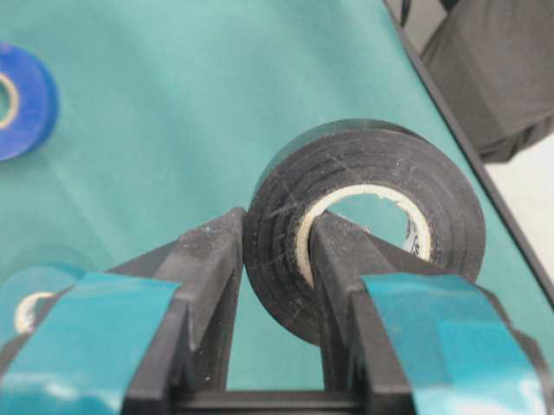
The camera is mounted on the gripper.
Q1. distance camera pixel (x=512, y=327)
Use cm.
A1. 8.7

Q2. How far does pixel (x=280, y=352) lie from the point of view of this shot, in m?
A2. 0.379

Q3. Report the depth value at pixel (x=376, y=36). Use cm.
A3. 35.5

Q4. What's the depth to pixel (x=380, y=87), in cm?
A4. 35.8

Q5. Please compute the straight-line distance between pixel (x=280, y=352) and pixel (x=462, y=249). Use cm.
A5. 27.8

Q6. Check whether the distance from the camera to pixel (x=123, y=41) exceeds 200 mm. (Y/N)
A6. Y

